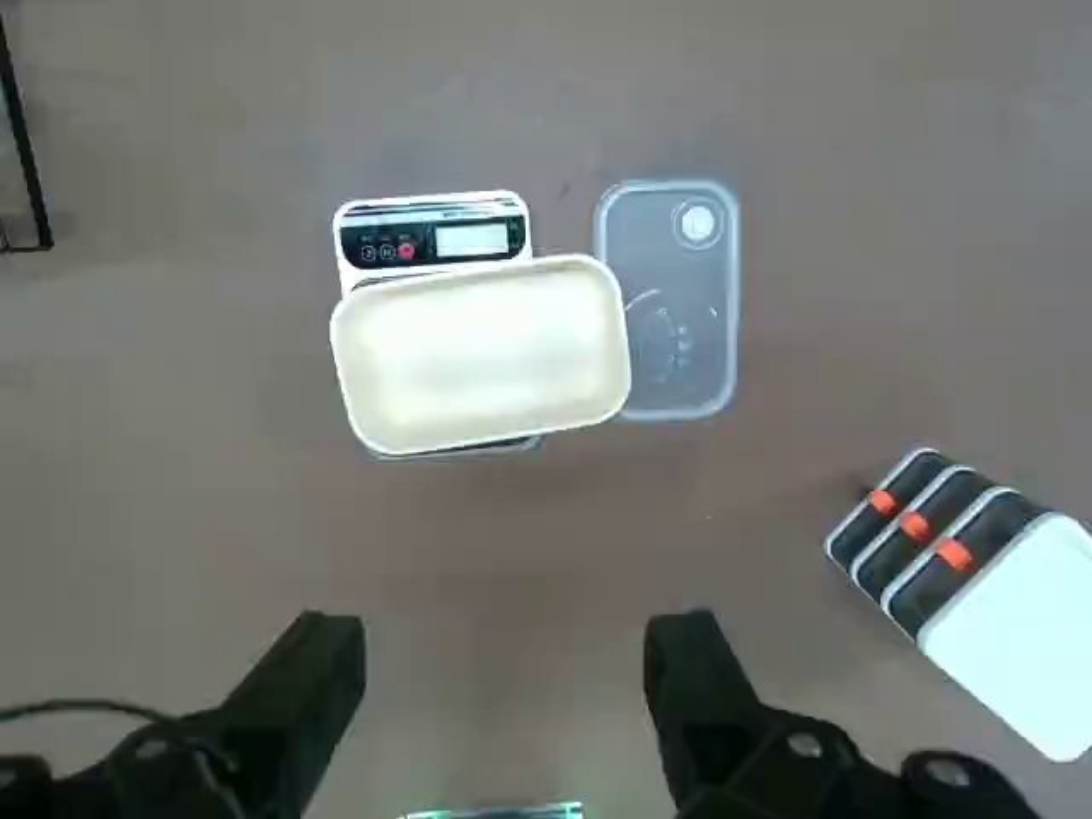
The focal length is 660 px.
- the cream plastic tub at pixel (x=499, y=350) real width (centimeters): 12.4
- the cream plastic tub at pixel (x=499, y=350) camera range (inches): 19.8
